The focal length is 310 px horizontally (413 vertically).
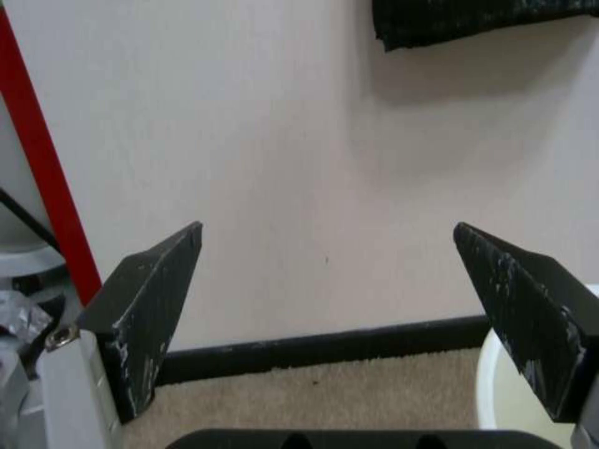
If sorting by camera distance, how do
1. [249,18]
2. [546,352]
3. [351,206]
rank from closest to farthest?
1. [546,352]
2. [249,18]
3. [351,206]

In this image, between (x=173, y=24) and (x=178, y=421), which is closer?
(x=173, y=24)

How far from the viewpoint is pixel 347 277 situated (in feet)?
1.72

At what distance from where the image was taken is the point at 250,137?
1.402 feet

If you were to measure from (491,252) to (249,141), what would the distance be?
1.204 ft

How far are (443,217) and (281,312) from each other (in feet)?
0.98

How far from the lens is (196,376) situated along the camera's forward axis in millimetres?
583

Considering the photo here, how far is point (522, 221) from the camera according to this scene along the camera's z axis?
0.50 meters

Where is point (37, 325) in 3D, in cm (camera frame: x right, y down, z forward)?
(-50.3, 14.5, 57.5)

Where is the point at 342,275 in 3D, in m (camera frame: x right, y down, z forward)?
(0.070, 0.065, 0.524)

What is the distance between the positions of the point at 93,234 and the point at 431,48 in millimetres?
534

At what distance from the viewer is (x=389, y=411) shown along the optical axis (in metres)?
0.52

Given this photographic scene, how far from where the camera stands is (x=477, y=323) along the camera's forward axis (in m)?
0.58

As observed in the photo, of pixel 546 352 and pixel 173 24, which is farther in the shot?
pixel 173 24

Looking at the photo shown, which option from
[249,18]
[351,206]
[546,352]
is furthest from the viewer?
[351,206]

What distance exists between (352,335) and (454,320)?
195 millimetres

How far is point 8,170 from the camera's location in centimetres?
69.0

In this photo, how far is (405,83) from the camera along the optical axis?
406 mm

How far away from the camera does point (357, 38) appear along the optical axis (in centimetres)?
38.3

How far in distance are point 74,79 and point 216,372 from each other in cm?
42.4

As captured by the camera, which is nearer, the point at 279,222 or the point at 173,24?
the point at 173,24

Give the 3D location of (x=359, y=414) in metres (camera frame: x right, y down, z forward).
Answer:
(0.099, 0.242, 0.516)

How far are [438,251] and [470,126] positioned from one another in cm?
15.9
